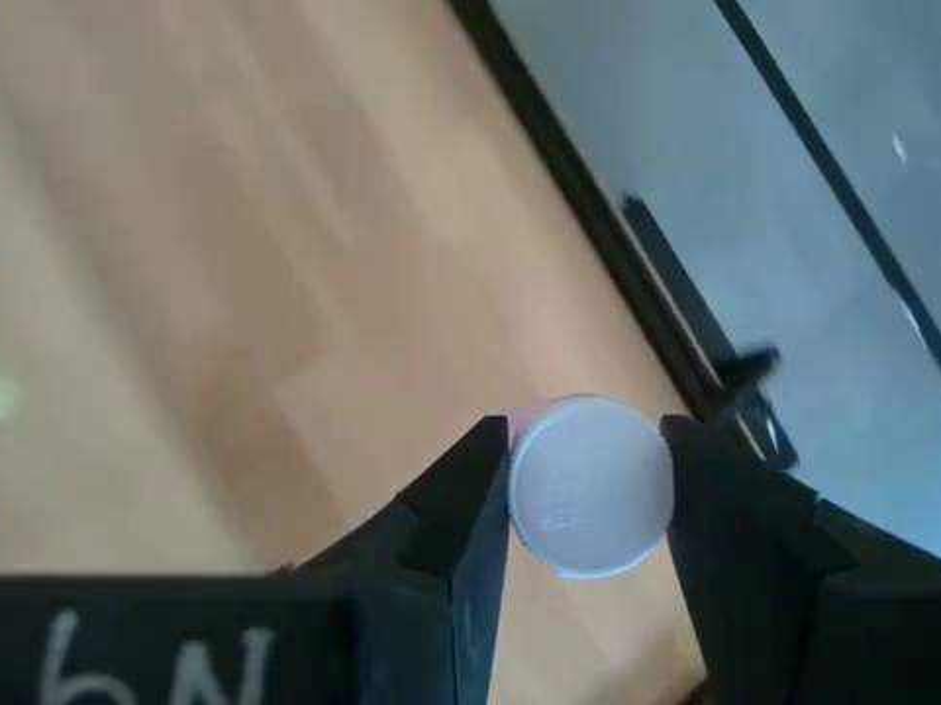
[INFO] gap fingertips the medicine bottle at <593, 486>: 15 millimeters
